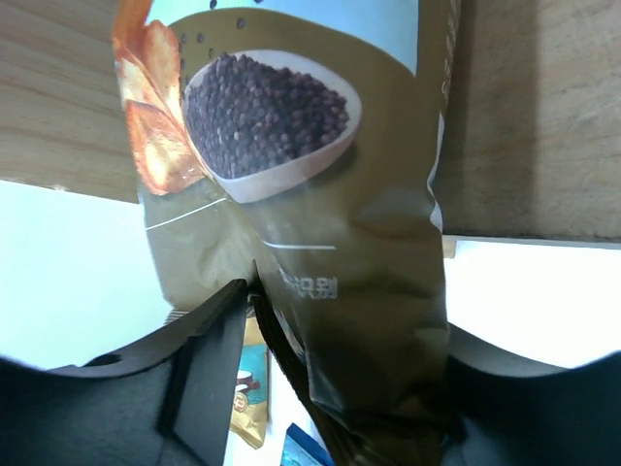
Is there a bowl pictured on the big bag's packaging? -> Yes, there is.
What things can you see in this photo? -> A large snack bag held by black gripper fingers, a smaller gold and teal packet, a blue item, and wood-look and white surfaces.
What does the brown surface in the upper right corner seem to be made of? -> Wood, or something wood-look.
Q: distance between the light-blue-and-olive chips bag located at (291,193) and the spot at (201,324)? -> 43 mm
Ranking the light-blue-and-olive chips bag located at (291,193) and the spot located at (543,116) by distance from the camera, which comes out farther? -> the spot located at (543,116)
